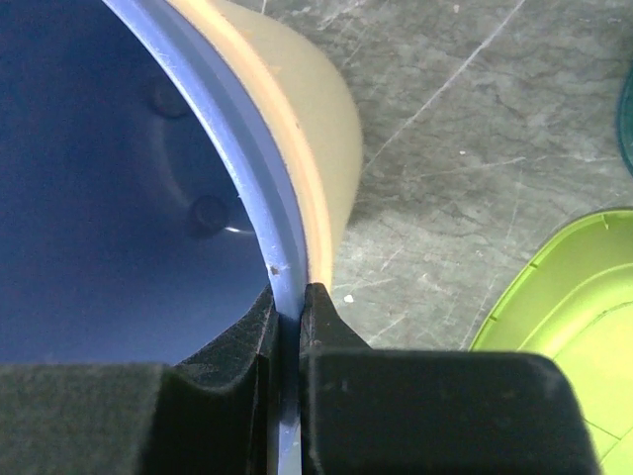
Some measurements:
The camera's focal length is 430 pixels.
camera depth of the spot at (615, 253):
28.4 cm.
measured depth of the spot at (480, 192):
35.6 cm.
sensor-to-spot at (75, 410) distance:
3.1 cm.
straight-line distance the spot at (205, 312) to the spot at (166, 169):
10.3 cm.
